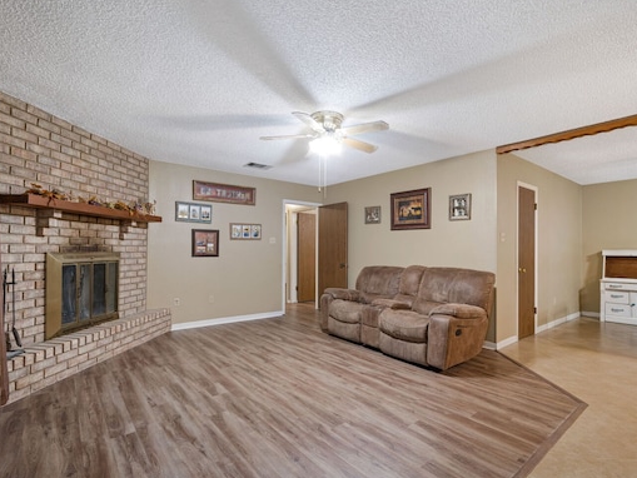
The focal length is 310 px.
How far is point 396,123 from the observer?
3234 mm

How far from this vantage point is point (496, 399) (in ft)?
8.37

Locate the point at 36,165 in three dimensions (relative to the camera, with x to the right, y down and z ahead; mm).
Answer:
(-2650, -684, 2845)

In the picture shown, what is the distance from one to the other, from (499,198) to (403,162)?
1.38 metres

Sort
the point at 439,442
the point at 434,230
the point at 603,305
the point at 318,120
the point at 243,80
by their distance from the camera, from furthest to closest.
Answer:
the point at 603,305, the point at 434,230, the point at 318,120, the point at 243,80, the point at 439,442

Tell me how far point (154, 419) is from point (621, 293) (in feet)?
22.8

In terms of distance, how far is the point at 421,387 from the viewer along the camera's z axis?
277cm

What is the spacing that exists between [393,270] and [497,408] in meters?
2.42

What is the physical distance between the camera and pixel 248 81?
7.95 ft

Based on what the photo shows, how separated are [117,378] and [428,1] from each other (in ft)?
12.2

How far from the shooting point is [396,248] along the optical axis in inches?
201

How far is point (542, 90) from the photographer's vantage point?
262 cm

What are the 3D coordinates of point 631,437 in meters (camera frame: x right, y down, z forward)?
(2.03, 1.30, 2.07)

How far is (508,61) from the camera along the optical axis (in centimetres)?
222

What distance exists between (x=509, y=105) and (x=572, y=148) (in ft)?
6.28

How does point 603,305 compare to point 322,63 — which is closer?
point 322,63

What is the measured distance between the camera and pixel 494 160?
398 cm

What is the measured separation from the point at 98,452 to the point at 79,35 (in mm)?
2535

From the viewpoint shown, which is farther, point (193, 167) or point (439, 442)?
point (193, 167)

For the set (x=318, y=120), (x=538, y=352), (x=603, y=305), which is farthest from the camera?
(x=603, y=305)

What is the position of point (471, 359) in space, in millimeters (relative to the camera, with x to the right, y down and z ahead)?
(1710, 1366, 3531)

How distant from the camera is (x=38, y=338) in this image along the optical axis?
278 cm
